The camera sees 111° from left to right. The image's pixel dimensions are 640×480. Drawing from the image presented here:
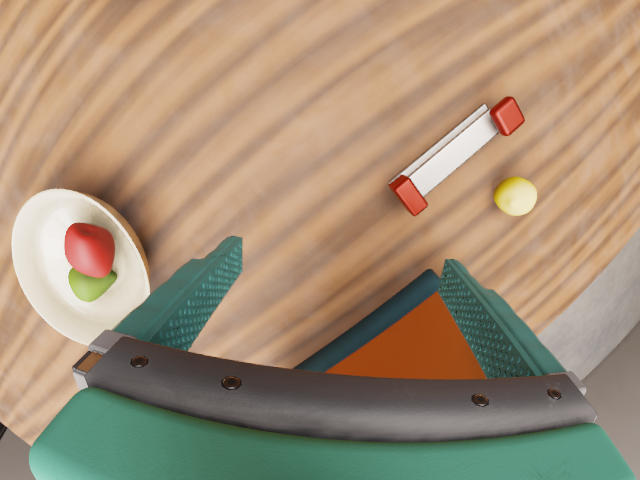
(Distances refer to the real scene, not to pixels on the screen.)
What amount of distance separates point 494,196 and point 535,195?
0.04 m

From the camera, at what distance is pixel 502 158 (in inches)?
11.89

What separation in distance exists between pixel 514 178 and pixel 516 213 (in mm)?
35

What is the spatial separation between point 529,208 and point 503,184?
0.119ft

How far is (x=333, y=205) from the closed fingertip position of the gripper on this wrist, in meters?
0.11

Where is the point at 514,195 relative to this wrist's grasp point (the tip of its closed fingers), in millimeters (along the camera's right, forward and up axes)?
(175, 76, 60)

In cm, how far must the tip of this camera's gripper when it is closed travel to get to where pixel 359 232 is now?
11.5

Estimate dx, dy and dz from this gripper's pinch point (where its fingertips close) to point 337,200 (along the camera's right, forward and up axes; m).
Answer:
(0.001, 0.096, 0.053)

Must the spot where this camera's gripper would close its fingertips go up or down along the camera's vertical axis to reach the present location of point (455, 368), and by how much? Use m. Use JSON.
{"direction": "down", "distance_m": 0.068}

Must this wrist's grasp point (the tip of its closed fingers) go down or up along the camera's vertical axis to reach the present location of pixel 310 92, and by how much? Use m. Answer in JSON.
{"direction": "up", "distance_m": 0.142}

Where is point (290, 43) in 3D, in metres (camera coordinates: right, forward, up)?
(-0.025, 0.246, 0.167)

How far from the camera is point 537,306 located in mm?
386

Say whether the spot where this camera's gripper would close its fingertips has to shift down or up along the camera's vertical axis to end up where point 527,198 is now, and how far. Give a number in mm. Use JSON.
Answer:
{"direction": "up", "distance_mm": 57}

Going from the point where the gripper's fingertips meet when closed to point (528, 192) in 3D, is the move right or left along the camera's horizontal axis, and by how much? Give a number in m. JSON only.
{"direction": "right", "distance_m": 0.188}

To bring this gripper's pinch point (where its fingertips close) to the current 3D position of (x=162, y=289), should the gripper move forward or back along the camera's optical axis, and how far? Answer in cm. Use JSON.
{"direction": "back", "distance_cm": 8.1}

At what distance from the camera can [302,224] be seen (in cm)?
30.9

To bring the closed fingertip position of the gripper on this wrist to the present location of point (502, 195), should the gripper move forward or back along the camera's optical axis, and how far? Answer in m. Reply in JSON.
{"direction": "forward", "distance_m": 0.086}

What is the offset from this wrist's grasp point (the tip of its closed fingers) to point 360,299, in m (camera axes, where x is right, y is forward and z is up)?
(0.028, 0.139, -0.047)

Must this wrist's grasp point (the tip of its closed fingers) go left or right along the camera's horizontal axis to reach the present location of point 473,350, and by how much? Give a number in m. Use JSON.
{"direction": "right", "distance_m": 0.059}

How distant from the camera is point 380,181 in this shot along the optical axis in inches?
11.82
